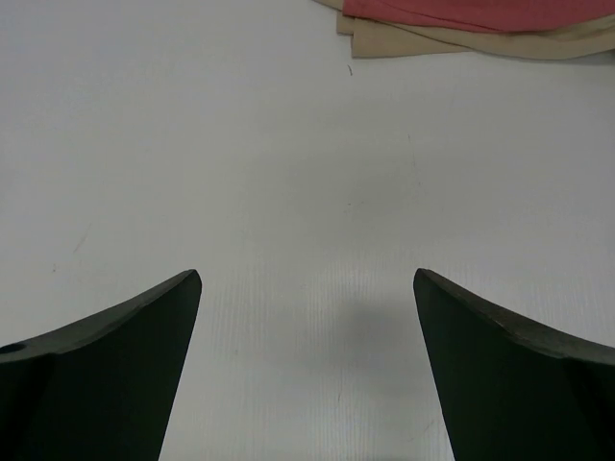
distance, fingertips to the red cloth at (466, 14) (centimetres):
33.7
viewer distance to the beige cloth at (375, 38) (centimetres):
38.9
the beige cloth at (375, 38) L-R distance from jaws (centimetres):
right 7.1
